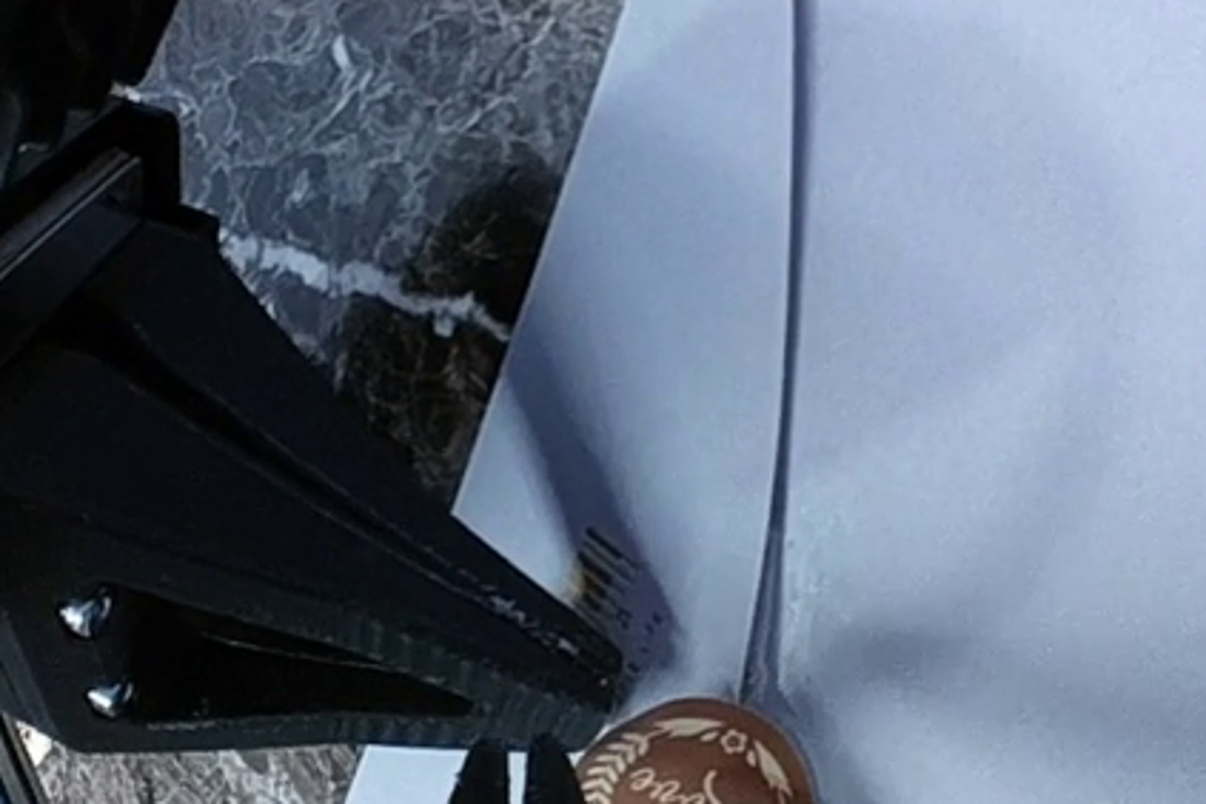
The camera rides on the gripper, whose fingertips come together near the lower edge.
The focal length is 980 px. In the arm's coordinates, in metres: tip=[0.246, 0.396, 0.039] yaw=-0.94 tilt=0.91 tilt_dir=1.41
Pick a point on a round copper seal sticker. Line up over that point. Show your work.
Round copper seal sticker: at (699, 796)
Going straight down, the gripper lands at: (603, 740)
Offset right in the image ≈ 0.012 m
Offset up in the image ≈ -0.005 m
Image right, in the arm's axes = (cos(yaw), sin(yaw)) = (cos(-0.94), sin(-0.94)) = (0.590, -0.808)
Image up, in the arm's axes = (-sin(yaw), cos(yaw)) = (0.808, 0.590)
Move = offset right × image right + offset up × image up = 0.012 × (0.590, -0.808) + (-0.005) × (0.808, 0.590) = (0.003, -0.013) m
Target = tip + move = (0.246, 0.396) + (0.003, -0.013) = (0.249, 0.383) m
Distance to move = √(0.003² + (-0.013)²) = 0.013 m
Lined up to begin with (within 0.02 m)? 0.013 < 0.02, so yes
